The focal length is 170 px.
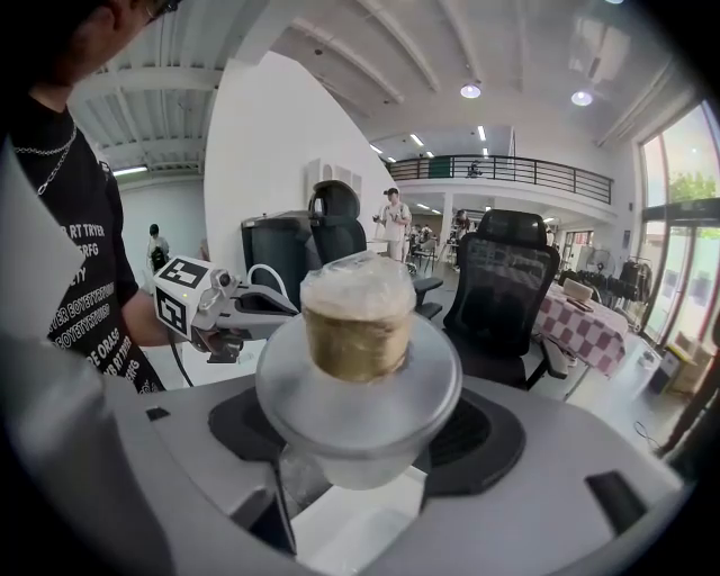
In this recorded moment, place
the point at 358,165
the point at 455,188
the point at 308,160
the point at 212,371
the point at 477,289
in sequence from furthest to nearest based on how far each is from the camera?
the point at 455,188
the point at 358,165
the point at 308,160
the point at 477,289
the point at 212,371

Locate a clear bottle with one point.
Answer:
(359, 387)

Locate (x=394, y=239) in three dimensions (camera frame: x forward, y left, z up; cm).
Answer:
(276.7, -55.0, 78.3)

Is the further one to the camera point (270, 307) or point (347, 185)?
point (347, 185)

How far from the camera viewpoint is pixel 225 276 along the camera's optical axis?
20.0 centimetres

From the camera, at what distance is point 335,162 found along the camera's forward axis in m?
2.470

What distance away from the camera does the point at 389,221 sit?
2.724 metres

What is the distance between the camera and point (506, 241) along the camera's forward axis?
705 millimetres

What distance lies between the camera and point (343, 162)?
261.6 cm

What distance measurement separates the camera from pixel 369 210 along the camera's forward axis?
11.032 ft

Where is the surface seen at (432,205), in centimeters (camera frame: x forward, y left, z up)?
(584.4, -270.7, 306.7)

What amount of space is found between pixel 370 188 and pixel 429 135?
4.078m

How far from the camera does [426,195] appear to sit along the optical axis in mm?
5354

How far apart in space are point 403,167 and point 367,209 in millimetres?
3855

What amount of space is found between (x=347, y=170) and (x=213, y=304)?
2.994m

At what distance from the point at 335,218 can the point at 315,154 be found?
2.389 m

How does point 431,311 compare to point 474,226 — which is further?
point 474,226

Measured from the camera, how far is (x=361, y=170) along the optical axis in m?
2.993
